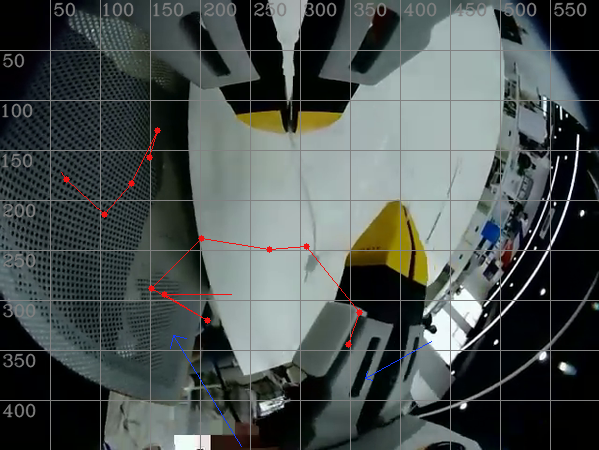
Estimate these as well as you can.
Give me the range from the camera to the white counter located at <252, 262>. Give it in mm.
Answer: 255 mm
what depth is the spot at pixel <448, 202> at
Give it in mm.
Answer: 459 mm
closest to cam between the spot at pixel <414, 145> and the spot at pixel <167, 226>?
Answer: the spot at pixel <167, 226>
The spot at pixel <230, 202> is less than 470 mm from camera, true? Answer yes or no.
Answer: yes
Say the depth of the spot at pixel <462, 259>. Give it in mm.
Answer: 1770 mm
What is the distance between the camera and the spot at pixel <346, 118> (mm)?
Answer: 197 mm
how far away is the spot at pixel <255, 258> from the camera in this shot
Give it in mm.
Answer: 254 mm
